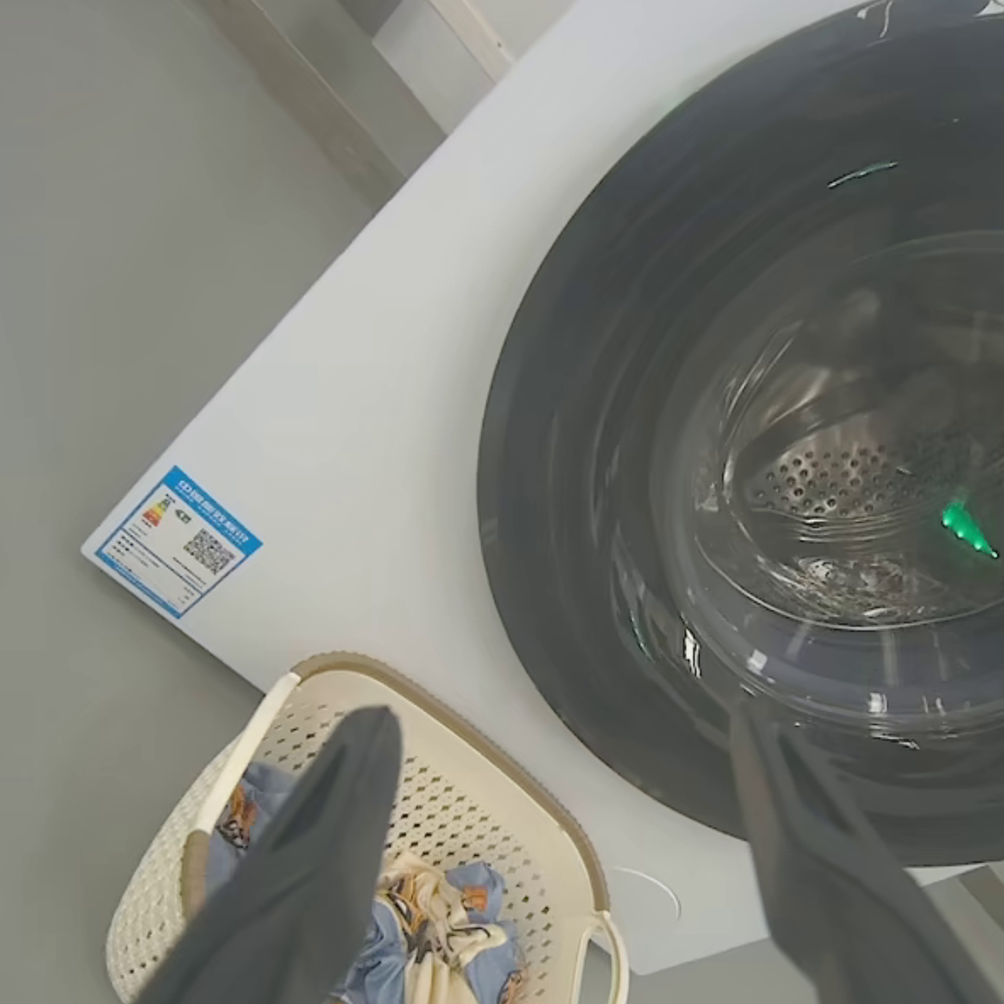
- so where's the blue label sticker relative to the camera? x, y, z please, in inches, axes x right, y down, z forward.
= (-9.8, -0.7, 20.4)
